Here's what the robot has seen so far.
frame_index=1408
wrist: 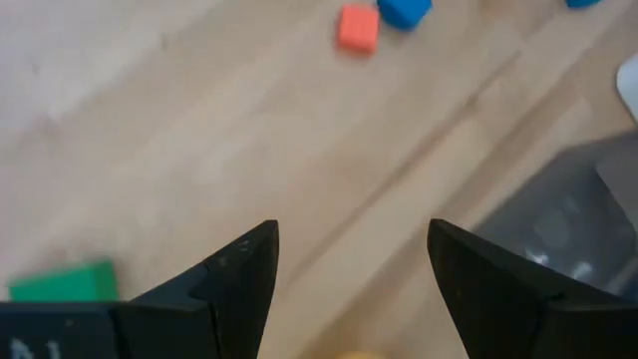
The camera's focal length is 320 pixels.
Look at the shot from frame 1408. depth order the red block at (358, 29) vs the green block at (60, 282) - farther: red block
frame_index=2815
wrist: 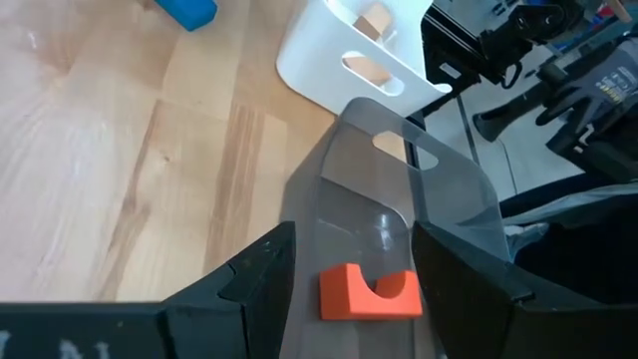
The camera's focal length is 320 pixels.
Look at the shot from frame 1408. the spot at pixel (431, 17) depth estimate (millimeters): 271
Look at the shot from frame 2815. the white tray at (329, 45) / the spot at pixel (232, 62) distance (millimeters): 78
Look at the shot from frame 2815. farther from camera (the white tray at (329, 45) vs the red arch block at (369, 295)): white tray
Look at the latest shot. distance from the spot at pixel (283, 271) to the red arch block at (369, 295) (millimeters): 117
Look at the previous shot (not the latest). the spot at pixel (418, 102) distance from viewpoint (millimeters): 263
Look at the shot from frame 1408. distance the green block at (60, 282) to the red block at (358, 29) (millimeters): 253
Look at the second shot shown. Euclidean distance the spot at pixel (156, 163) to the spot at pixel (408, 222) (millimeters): 202
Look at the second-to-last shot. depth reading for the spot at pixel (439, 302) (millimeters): 253
